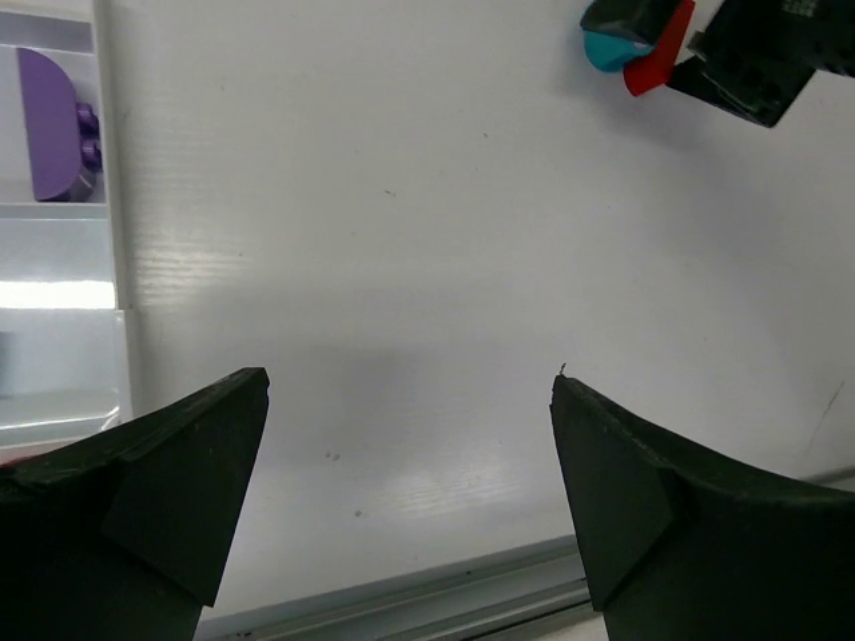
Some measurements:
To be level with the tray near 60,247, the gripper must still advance 104 mm.
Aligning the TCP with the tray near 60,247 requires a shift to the left.
